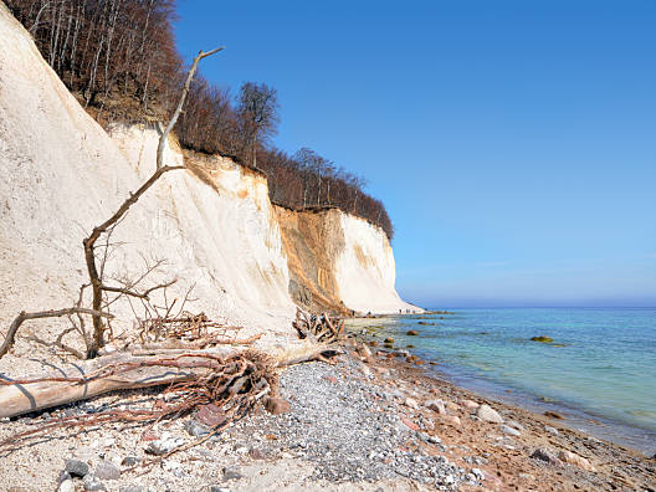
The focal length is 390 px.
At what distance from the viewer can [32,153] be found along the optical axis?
928cm

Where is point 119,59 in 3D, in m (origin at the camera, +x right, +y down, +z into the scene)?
(-9.23, -8.28, 17.22)

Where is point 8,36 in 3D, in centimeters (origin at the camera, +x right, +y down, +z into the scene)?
(-888, -580, 1070)

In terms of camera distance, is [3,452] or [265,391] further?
[265,391]

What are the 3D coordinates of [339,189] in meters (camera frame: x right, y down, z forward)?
(1.65, -8.12, 56.75)

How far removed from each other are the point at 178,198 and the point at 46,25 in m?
8.69

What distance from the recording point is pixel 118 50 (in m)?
17.7

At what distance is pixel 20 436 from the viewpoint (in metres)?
3.36

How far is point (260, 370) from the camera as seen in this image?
519 cm

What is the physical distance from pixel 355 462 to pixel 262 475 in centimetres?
92

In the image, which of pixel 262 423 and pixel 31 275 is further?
pixel 31 275

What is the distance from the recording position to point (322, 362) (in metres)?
9.26

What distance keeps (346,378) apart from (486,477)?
4.27 m

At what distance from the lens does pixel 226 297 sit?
14625 millimetres

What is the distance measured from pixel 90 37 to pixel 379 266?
1515 inches

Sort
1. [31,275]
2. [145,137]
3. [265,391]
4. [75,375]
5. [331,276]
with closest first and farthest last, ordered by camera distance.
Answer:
[75,375] < [265,391] < [31,275] < [145,137] < [331,276]

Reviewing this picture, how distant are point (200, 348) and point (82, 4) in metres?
19.5

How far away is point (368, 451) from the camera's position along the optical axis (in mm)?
4141

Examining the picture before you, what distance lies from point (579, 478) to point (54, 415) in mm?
5990

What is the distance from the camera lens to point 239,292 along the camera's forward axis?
17.4 m

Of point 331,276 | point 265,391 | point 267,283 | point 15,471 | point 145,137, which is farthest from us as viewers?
point 331,276

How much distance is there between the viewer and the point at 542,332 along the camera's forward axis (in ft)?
106

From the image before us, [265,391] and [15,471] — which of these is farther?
[265,391]
